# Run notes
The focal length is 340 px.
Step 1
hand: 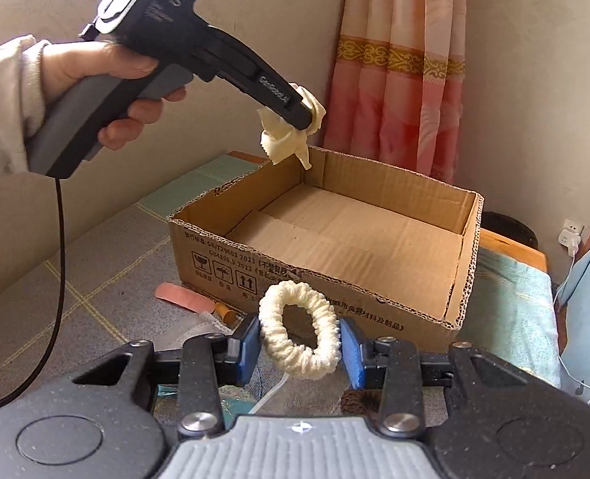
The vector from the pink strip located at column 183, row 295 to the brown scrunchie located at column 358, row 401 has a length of 19.2 centimetres.
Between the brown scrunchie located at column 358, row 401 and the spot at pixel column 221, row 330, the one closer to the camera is the brown scrunchie located at column 358, row 401.
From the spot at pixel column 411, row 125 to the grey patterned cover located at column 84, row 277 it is 78.3 centimetres.
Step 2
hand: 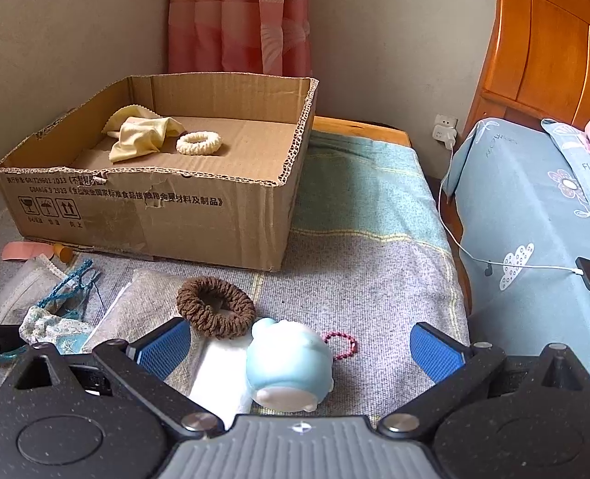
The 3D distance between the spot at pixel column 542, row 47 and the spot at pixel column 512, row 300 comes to 81.9 centimetres.
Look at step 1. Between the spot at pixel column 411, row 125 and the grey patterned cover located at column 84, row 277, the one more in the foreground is the grey patterned cover located at column 84, row 277.
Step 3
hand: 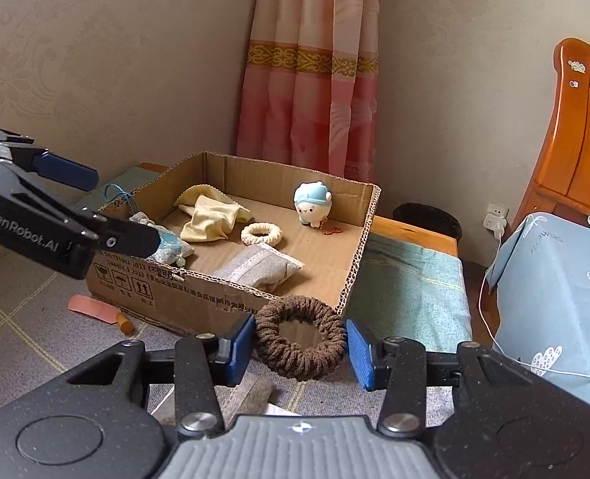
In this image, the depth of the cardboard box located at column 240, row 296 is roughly 23.7 centimetres.
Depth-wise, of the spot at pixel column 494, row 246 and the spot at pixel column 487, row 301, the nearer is the spot at pixel column 487, row 301.
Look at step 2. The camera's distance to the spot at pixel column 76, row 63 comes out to 46.1 centimetres.
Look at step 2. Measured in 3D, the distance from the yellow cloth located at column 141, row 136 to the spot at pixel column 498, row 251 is 75.0 centimetres.
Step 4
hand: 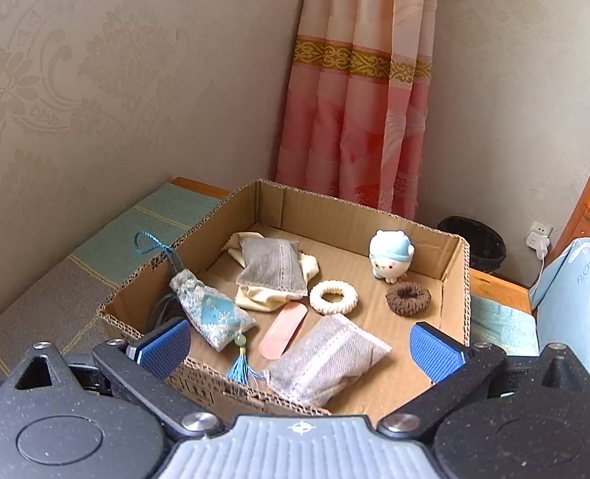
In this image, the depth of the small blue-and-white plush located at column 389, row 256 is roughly 33.5 centimetres.
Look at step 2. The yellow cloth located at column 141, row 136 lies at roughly 30.6 centimetres from the camera.
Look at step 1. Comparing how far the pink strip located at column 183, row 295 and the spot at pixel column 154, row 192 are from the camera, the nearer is the pink strip located at column 183, row 295.
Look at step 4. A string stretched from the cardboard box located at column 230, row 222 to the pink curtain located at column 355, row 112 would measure 50.1 centimetres.
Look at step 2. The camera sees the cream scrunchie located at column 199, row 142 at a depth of 32.7 centimetres.
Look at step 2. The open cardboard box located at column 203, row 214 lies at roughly 20.8 centimetres from the camera.
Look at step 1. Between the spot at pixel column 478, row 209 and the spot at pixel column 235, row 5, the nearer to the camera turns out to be the spot at pixel column 478, row 209.
